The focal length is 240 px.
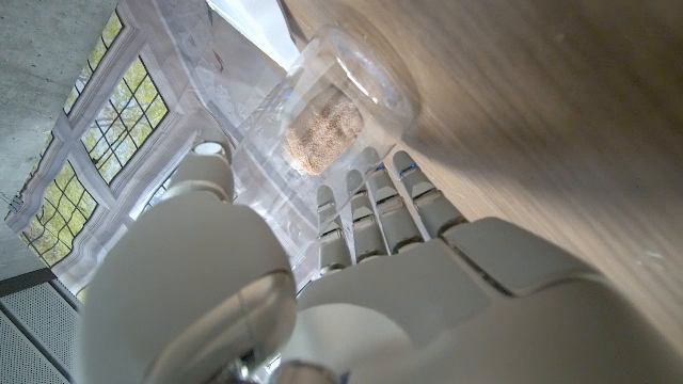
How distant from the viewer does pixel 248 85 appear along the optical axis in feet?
2.074

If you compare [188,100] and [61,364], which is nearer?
[188,100]

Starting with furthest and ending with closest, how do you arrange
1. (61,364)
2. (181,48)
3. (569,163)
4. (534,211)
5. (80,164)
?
(61,364)
(80,164)
(181,48)
(534,211)
(569,163)

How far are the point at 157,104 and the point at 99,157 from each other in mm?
236

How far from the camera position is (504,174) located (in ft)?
0.364

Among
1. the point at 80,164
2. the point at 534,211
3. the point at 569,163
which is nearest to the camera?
the point at 569,163

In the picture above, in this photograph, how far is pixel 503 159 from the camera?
4.03 inches

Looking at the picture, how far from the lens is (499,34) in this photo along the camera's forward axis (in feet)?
0.203

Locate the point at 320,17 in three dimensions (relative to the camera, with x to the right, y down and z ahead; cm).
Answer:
(-0.9, -9.9, 14.2)

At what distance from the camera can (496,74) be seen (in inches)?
2.83

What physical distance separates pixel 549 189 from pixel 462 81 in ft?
0.170

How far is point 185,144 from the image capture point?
0.655 meters

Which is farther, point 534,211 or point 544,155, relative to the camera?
point 534,211

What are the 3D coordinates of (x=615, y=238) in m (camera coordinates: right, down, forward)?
(0.099, 0.013, 0.084)

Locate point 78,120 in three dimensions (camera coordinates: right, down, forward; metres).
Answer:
(-0.761, -0.212, 0.701)

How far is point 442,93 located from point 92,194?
973 millimetres

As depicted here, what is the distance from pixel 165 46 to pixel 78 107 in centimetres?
33.2

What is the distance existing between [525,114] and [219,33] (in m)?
0.760

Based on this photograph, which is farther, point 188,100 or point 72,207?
point 72,207

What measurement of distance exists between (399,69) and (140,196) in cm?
81.6

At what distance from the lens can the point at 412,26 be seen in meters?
0.085

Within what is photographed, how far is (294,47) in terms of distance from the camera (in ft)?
0.624

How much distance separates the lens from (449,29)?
0.073 metres
